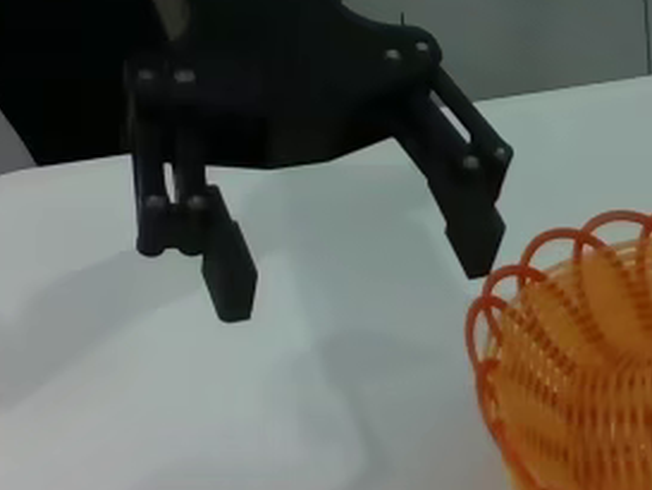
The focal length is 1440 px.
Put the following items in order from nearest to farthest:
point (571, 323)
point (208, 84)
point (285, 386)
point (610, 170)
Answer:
point (208, 84), point (571, 323), point (285, 386), point (610, 170)

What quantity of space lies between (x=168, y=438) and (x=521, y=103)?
0.33 metres

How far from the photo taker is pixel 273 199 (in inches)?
26.83

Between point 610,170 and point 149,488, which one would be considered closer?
point 149,488

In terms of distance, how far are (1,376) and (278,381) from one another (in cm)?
10.7

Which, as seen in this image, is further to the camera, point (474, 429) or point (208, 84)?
point (474, 429)

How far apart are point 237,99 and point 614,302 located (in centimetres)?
15.2

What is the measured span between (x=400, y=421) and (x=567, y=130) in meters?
0.27

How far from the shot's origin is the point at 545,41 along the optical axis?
6.905 ft

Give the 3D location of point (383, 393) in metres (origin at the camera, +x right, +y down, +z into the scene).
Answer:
(0.020, 0.053, 0.516)

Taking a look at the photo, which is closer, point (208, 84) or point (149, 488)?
point (208, 84)

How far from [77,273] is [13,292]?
0.03m

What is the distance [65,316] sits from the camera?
60.0cm

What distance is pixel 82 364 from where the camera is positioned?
563 mm

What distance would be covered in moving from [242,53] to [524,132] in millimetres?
374

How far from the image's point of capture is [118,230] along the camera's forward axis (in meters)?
0.67

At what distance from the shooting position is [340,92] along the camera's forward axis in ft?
1.22

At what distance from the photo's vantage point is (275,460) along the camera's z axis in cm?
48.7

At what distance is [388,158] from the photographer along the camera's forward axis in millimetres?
711

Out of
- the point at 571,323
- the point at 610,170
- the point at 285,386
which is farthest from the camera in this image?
the point at 610,170

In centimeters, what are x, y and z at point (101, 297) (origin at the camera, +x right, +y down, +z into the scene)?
(-9.2, 2.1, 61.2)

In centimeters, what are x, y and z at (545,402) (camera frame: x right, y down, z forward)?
(6.4, 4.6, 42.0)

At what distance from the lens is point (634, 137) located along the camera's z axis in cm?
70.2
